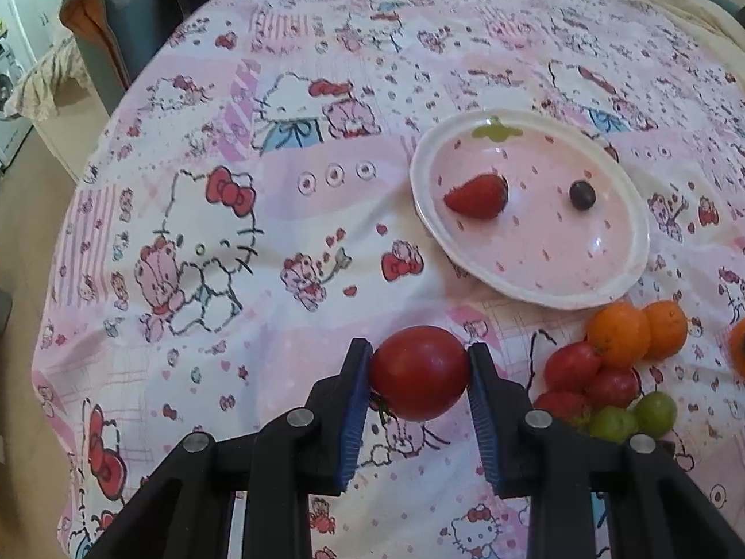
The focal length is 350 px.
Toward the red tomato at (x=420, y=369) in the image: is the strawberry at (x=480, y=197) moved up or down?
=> Down.
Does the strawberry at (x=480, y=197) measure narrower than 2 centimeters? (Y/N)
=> N.
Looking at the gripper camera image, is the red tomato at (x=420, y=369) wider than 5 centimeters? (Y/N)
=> N.
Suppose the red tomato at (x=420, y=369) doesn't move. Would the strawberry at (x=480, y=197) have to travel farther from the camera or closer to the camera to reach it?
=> Closer.
